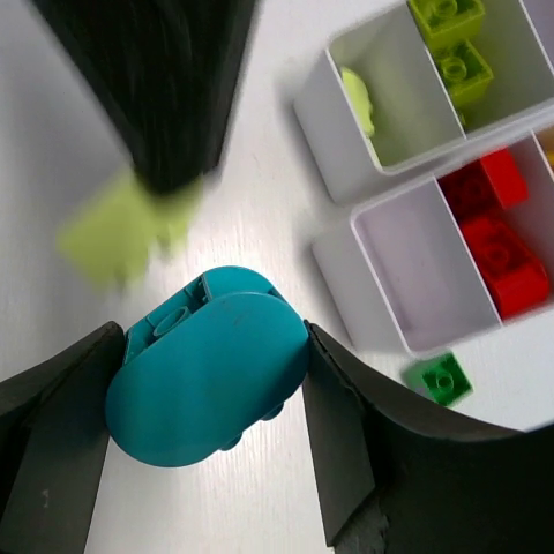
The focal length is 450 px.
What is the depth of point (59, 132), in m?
0.310
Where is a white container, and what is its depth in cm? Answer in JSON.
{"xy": [406, 285], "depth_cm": 31.7}
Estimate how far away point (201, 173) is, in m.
0.112
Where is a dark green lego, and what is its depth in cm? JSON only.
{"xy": [436, 380], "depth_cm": 31.5}
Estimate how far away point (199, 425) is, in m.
0.130
